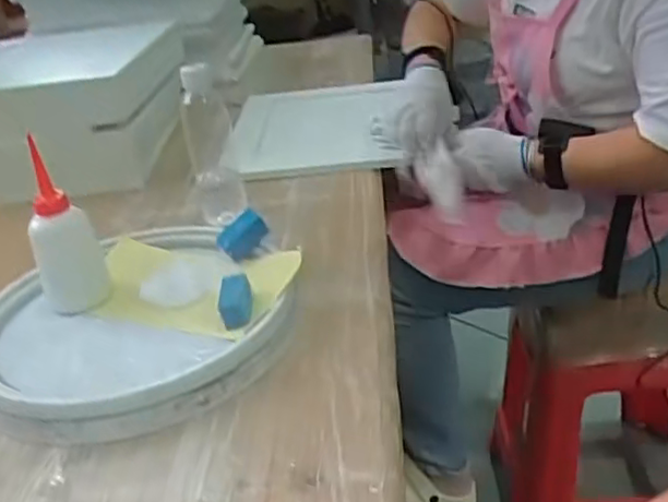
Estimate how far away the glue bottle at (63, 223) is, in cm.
66.4
